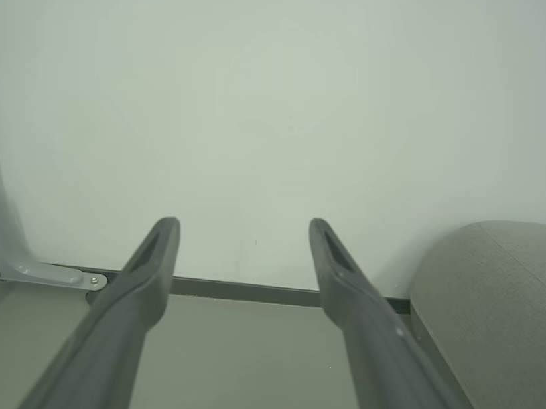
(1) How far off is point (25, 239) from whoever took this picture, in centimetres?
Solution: approximately 63.0 cm
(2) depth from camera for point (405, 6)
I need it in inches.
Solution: approximately 20.5 in
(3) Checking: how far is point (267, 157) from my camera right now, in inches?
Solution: approximately 24.1 in
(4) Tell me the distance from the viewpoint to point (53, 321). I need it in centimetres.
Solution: approximately 59.8 cm
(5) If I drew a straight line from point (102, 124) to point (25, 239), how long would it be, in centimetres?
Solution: approximately 32.1 cm
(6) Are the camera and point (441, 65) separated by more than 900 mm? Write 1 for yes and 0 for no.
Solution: 0
